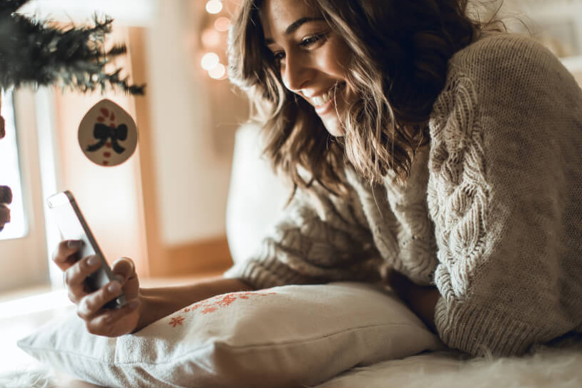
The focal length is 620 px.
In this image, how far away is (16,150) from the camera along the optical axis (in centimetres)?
107

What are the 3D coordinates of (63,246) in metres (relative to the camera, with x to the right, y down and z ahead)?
(-0.29, 0.07, 0.77)

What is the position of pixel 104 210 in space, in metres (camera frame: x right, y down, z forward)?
(-0.47, 0.04, 1.54)

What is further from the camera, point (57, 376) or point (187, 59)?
point (187, 59)

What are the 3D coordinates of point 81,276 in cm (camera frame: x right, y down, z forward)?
(-25, 10, 74)

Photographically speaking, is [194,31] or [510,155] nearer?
[510,155]

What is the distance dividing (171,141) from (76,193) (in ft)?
3.40

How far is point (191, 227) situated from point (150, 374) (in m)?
1.51

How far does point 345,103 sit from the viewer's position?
3.40 feet

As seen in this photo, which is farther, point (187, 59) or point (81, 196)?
point (187, 59)

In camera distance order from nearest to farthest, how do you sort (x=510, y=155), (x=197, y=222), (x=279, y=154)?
(x=510, y=155) → (x=279, y=154) → (x=197, y=222)

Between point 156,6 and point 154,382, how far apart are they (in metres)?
1.50

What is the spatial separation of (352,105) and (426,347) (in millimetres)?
397

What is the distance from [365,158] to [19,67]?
20.9 inches

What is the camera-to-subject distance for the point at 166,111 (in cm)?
229

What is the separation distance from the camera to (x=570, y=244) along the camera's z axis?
2.91ft

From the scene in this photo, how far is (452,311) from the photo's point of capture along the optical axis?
34.7 inches

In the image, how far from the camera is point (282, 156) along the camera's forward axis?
48.5 inches

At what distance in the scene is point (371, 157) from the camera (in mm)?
999

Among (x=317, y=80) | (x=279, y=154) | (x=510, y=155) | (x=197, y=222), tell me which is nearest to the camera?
(x=510, y=155)

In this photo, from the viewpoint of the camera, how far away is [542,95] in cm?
88

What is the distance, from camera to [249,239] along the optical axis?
177 cm

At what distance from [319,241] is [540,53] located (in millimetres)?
520
